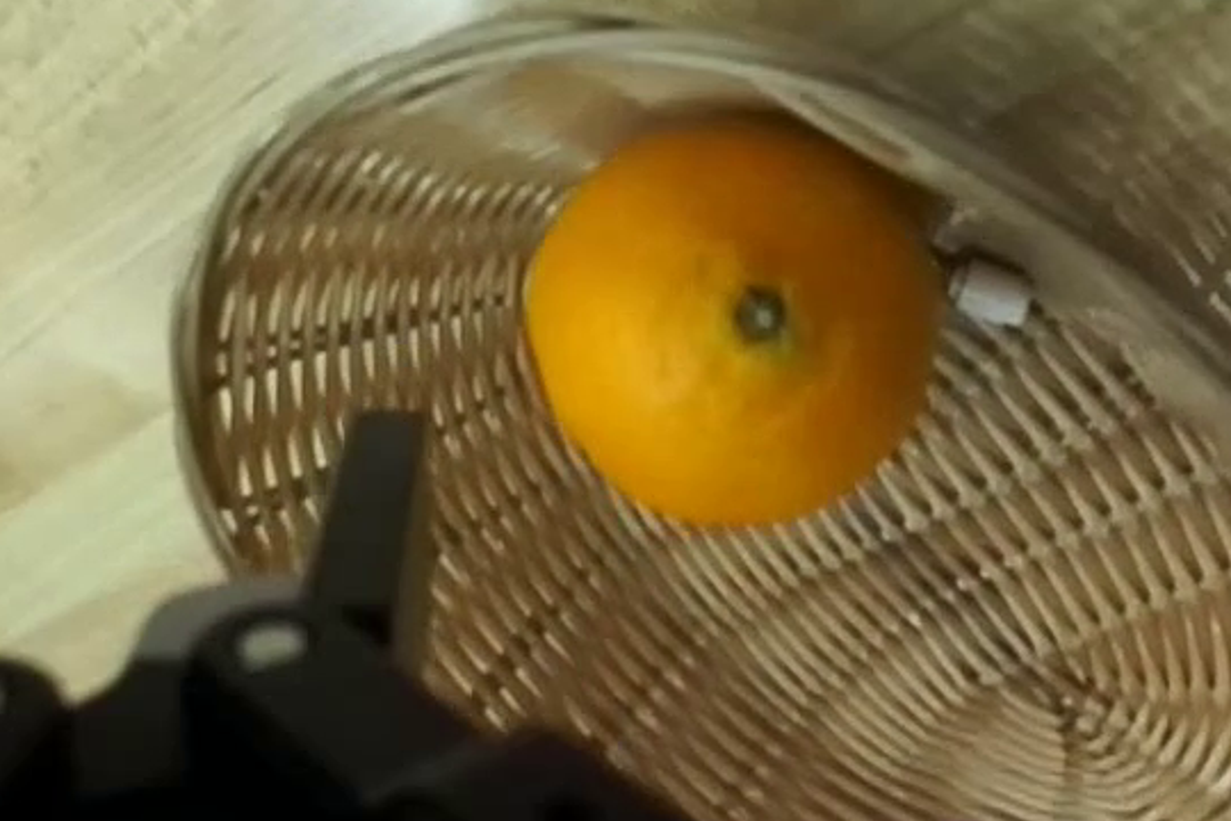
Before I do anything, I need to know how wide the orange fruit at (728, 302) is. Tell me briefly.
About 2.2 in.
Check which of the orange fruit at (728, 302) and the brown basket at (1011, 667) is farther from the camera. Tell me briefly.
It's the brown basket.
